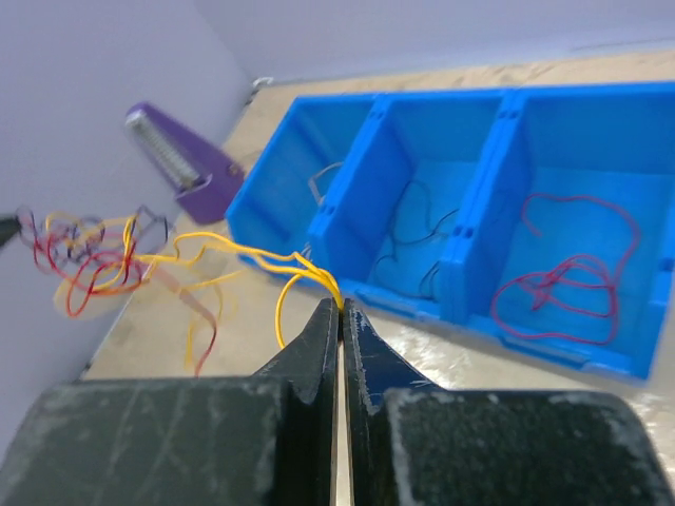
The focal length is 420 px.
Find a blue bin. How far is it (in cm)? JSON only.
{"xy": [592, 141], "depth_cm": 41.3}
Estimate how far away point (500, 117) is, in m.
0.404
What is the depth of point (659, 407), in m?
0.330
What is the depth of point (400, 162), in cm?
52.6
